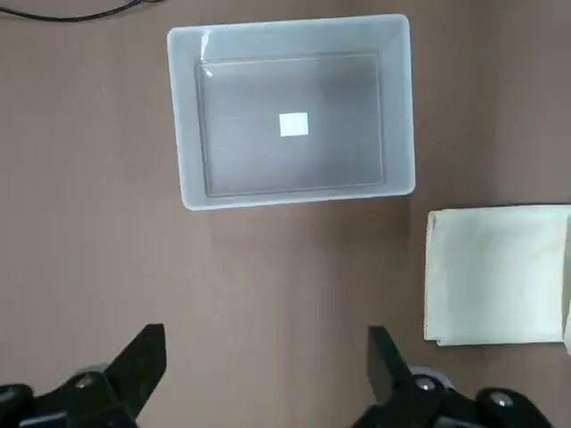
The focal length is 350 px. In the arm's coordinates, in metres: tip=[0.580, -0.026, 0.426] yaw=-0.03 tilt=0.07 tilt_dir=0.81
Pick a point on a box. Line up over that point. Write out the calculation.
Box: at (291, 198)
Spot straight below the gripper: (275, 229)
Gap right in the picture: about 0.023 m
Gap up in the picture: about 0.053 m
Picture right, in the arm's axes = (cos(yaw), sin(yaw)) = (cos(-0.03), sin(-0.03)) = (1.000, -0.030)
Picture up, in the arm's axes = (-sin(yaw), cos(yaw)) = (0.030, 1.000)
Move = gap right * picture right + gap up * picture up = 0.023 * (1.000, -0.030) + 0.053 * (0.030, 1.000) = (0.025, 0.052) m
Target = tip + move = (0.580, -0.026) + (0.025, 0.052) = (0.605, 0.026) m
Distance to move = sqrt(0.025^2 + 0.052^2) = 0.058 m
Lined up to begin with (within 0.02 m)? 0.058 >= 0.02, so no
